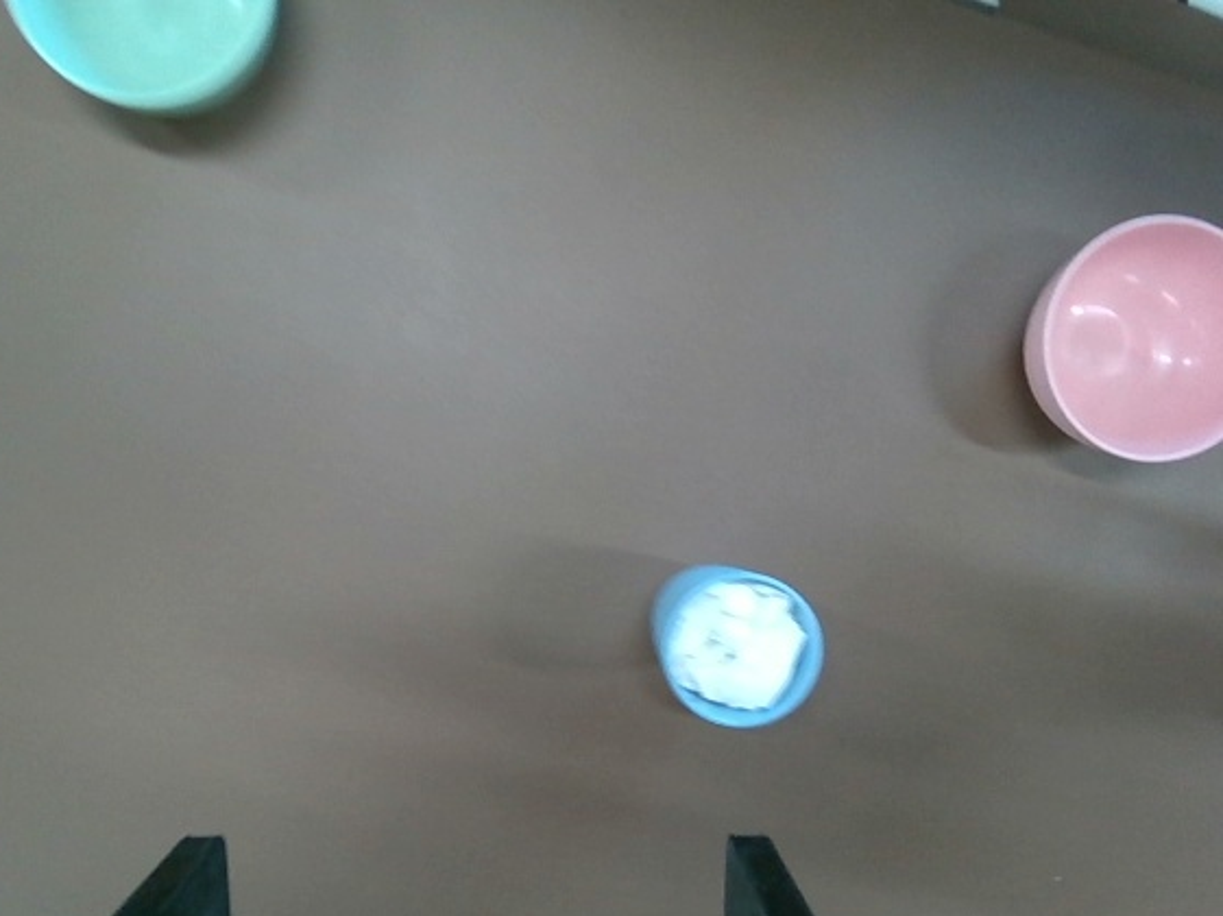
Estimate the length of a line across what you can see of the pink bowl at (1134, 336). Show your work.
True size ≈ 12.8 cm
Edges: (1121, 223), (1121, 456)
Size in pixels = 456 - 223 = 233 px
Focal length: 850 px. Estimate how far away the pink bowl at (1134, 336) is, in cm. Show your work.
Distance from the camera = focal length * true size / size in pixels = 850 * 12.8 / 233 = 46.7 cm
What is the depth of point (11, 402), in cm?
50.0
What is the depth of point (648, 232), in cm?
50.2
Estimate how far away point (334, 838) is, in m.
0.531
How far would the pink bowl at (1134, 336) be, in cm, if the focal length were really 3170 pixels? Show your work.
Distance from the camera = focal length * true size / size in pixels = 3170 * 12.8 / 233 = 174.1 cm
